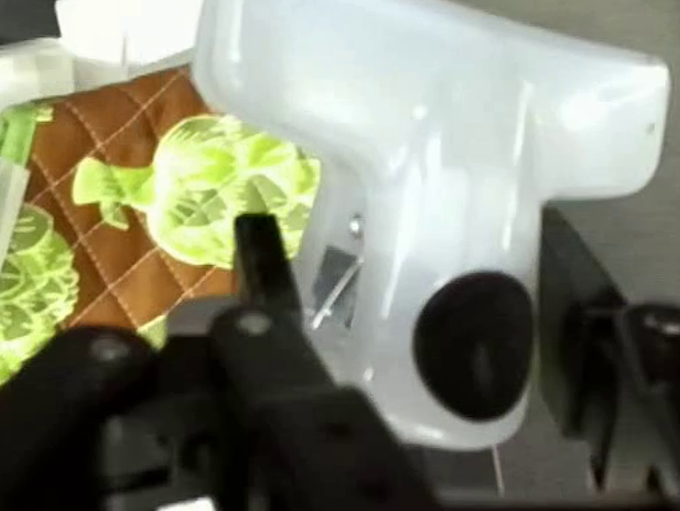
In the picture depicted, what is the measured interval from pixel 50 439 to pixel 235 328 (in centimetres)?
3.1

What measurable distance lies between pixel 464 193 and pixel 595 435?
0.04m

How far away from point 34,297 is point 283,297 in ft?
0.64

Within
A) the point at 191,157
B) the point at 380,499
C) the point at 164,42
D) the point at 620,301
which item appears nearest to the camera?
the point at 380,499

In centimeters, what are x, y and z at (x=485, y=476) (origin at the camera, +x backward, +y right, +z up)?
(-33.3, 4.6, -7.1)

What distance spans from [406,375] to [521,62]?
0.05 meters

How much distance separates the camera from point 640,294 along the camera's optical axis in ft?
1.17

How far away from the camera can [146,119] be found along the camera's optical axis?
12.87 inches

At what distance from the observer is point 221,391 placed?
0.12m

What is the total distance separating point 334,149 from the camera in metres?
0.16

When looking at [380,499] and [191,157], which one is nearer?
[380,499]

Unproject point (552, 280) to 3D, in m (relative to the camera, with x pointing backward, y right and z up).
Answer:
(-0.158, 0.032, -0.004)

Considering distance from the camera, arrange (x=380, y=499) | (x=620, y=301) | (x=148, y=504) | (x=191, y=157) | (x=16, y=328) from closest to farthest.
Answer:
(x=380, y=499) → (x=148, y=504) → (x=620, y=301) → (x=16, y=328) → (x=191, y=157)

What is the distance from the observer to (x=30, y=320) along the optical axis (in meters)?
0.31

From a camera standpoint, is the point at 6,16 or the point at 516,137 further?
the point at 6,16

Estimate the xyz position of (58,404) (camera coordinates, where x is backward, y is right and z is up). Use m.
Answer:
(-0.105, -0.031, -0.016)

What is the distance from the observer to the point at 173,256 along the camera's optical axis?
343 mm

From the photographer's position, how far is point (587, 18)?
12.94 inches

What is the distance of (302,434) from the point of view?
98 mm

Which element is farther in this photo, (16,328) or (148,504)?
(16,328)

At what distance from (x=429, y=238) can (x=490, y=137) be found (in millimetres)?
19

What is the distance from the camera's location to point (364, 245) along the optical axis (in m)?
0.16
